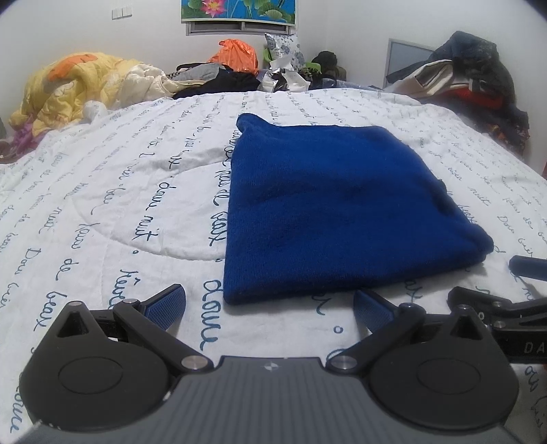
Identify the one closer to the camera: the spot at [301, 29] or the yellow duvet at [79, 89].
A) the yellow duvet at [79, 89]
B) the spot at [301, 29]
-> A) the yellow duvet at [79, 89]
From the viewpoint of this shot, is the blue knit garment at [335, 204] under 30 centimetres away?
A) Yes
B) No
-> A) Yes
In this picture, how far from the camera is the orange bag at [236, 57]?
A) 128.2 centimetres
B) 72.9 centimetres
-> A) 128.2 centimetres
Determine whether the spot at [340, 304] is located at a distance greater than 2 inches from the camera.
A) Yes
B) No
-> A) Yes
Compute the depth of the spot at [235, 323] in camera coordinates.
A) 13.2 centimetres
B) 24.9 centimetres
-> A) 13.2 centimetres
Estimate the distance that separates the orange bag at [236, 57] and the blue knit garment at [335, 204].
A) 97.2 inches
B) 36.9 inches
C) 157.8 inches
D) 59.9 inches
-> D) 59.9 inches
